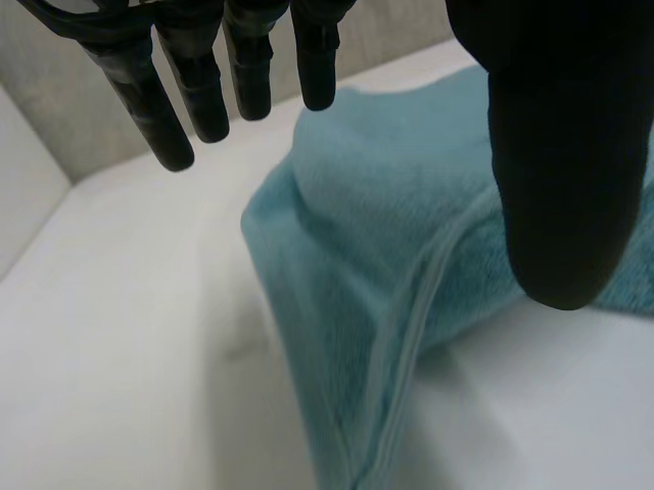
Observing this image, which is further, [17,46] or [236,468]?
[17,46]

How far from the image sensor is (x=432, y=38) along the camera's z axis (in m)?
0.73

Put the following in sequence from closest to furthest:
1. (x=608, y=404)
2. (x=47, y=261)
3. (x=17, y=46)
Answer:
(x=608, y=404), (x=47, y=261), (x=17, y=46)

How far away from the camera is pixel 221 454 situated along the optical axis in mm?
178

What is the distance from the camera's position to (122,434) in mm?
203

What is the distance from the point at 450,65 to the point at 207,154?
0.41m

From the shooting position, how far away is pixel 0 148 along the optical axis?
1.745ft

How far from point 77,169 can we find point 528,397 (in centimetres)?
75.5

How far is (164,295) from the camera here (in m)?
0.30

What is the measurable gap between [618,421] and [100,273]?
1.286ft

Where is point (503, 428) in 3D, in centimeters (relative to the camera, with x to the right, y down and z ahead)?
(7.1, 7.2, 16.0)

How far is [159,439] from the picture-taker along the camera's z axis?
0.19 metres

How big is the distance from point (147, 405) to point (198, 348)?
1.58 inches

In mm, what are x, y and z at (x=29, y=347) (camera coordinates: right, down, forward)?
(-228, 76, 303)

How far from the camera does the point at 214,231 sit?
1.211ft

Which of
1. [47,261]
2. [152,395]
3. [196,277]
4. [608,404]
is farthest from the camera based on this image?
[47,261]

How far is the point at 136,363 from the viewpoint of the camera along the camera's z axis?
24.6 cm

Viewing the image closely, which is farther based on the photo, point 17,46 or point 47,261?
point 17,46

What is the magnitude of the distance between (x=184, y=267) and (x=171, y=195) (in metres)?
0.20

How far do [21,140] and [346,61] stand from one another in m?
0.53

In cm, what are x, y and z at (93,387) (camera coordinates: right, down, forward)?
(-14.2, 8.4, 24.0)

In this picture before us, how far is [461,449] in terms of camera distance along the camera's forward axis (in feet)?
0.52

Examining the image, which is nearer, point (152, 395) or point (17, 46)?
point (152, 395)
